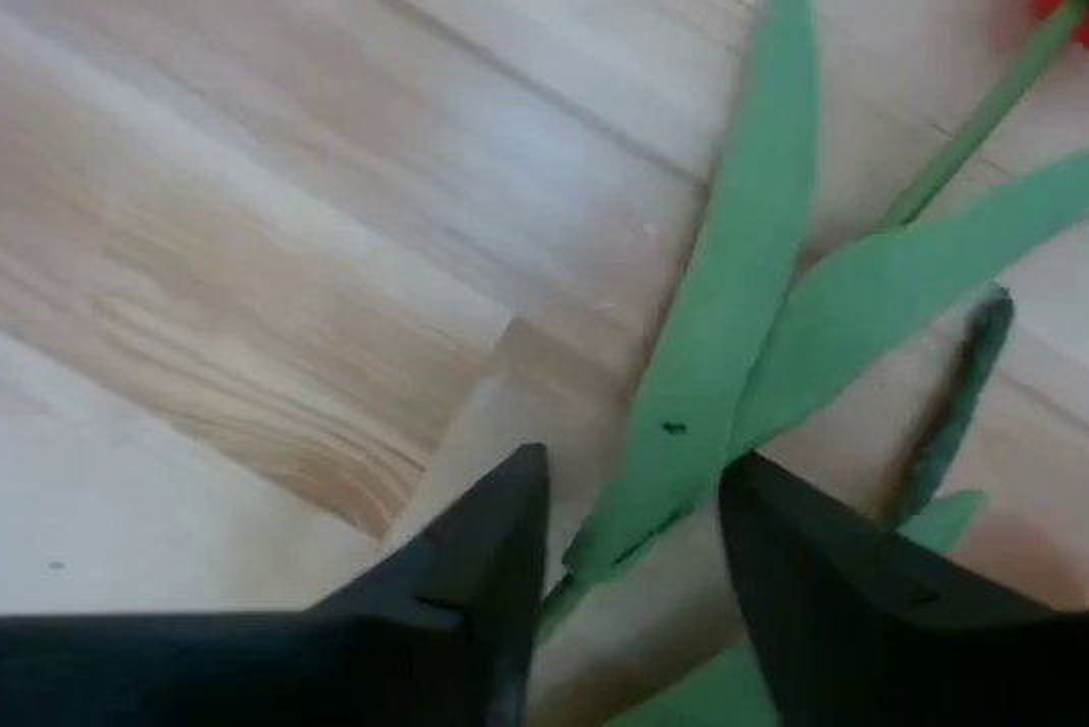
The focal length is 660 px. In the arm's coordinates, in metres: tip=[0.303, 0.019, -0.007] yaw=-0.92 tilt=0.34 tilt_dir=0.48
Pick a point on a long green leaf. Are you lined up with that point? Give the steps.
Long green leaf: pixel (668, 434)
Going straight down, the gripper lands at: (634, 478)
Gap right in the image ≈ 0.005 m
Gap up in the image ≈ 0.008 m
Image right, in the arm's axes = (cos(yaw), sin(yaw)) = (cos(-0.92), sin(-0.92)) = (0.606, -0.796)
Image up, in the arm's axes = (-sin(yaw), cos(yaw)) = (0.796, 0.606)
Move = gap right × image right + gap up × image up = 0.005 × (0.606, -0.796) + 0.008 × (0.796, 0.606) = (0.009, 0.001) m
New position = tip + move = (0.303, 0.019) + (0.009, 0.001) = (0.312, 0.020) m
Length of the move = √(0.009² + 0.001²) = 0.009 m
Lined up (within 0.02 m)? 0.009 < 0.02, so yes
